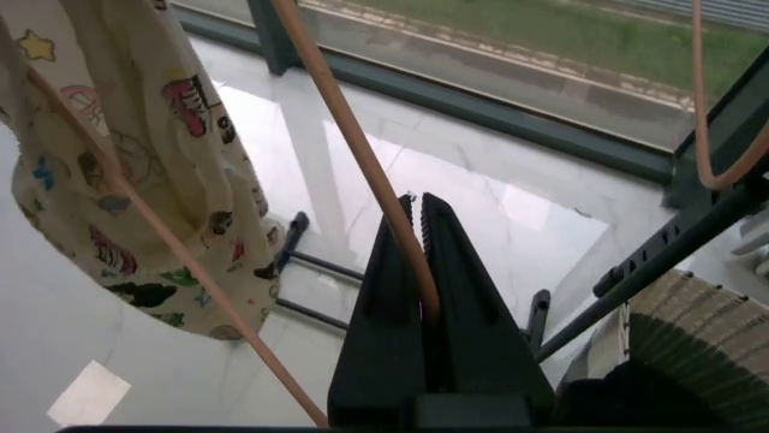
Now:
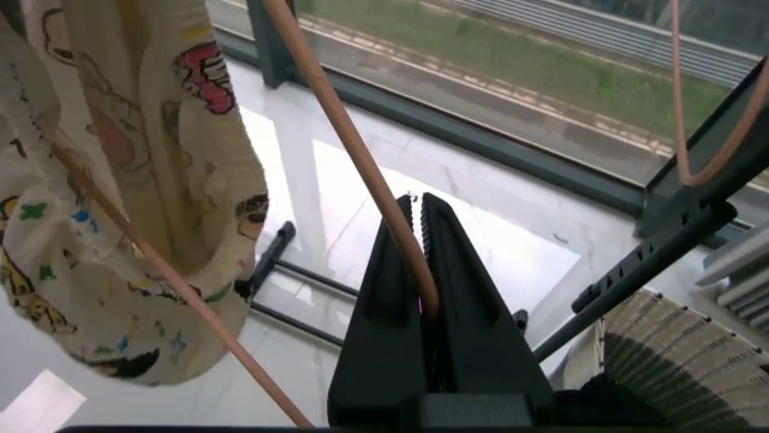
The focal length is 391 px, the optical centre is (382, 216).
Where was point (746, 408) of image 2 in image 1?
out of view
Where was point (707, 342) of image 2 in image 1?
[744, 321]
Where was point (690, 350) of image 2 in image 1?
[725, 330]
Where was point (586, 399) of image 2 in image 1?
[608, 390]
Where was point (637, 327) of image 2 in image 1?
[666, 307]
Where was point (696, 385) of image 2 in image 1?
[732, 365]
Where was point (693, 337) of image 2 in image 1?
[729, 316]
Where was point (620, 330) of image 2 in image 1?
[648, 310]
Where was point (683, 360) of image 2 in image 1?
[717, 339]
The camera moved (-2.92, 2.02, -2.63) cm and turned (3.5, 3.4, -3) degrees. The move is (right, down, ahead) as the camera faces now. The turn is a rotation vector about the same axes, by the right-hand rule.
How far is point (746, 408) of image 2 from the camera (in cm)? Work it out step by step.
Same point in image 1: out of view, so can't triangulate
Depth ≈ 67.5 cm
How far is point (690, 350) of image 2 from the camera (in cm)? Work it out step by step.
Same point in image 1: (725, 330)
Lens distortion: small
Without the rotation = (725, 330) rotated by (-3.5, -3.4, 3) degrees = (686, 367)
Shift in y = 367 − 350 = 17 px
Pixels from centre = 367 − 216 = 151 px
Depth = (focal length × move down − pixels from centre × move ahead) / shift = (391 × 2.02 − 151 × (-2.63)) / 17 = (789.82 − (-397.13)) / 17 = 1186.95 / 17 = 69.8 cm
